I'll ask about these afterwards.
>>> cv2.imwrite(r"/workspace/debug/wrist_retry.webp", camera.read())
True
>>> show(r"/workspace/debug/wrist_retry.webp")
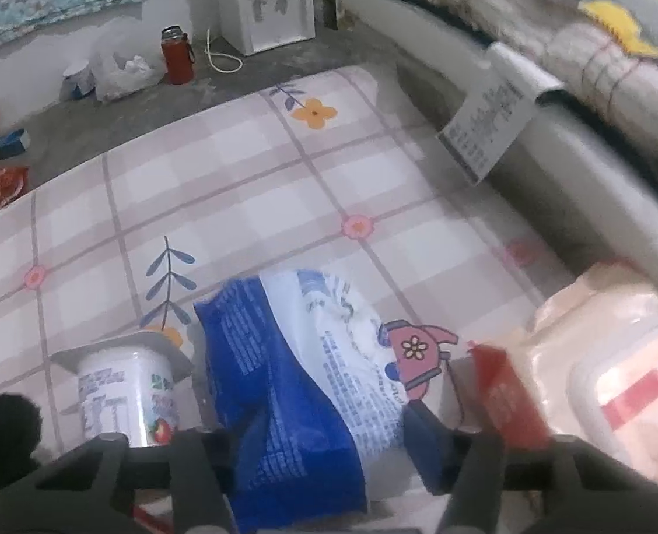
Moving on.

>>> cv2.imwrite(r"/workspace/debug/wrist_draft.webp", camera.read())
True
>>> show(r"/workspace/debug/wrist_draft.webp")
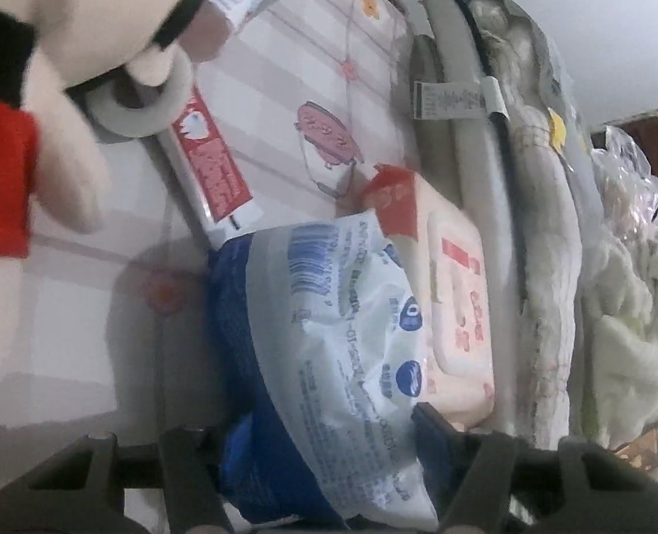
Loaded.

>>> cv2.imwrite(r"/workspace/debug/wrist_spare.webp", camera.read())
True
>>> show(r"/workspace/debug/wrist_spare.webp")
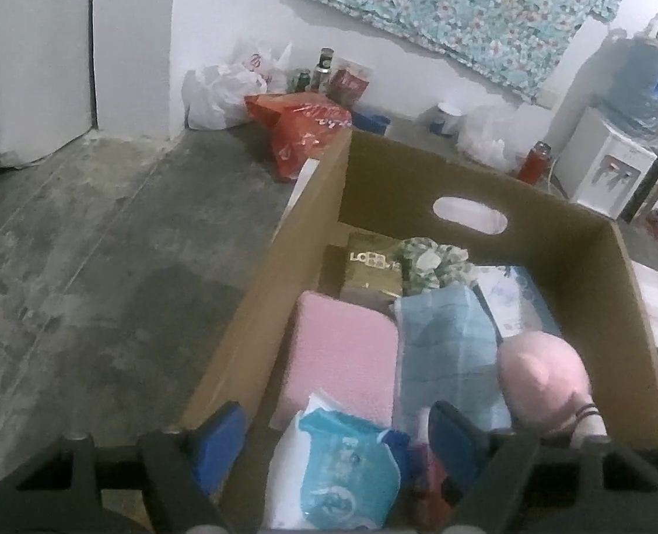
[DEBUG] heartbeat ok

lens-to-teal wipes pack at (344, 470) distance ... 24.2 cm
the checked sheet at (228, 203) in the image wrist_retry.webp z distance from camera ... 30.8 cm
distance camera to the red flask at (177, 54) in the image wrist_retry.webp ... 118.9 cm
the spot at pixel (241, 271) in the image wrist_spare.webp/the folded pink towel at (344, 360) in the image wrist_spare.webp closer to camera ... the folded pink towel at (344, 360) in the image wrist_spare.webp
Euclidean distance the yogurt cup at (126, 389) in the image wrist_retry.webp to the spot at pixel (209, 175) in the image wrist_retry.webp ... 19.2 cm
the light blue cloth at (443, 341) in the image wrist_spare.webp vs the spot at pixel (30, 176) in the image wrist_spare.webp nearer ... the light blue cloth at (443, 341) in the image wrist_spare.webp
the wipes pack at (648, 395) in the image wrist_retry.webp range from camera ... 15.3 cm
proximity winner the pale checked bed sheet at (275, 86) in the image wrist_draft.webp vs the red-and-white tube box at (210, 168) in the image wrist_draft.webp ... the red-and-white tube box
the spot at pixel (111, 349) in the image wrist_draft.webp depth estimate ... 16.5 cm
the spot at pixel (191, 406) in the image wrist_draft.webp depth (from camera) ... 18.6 cm
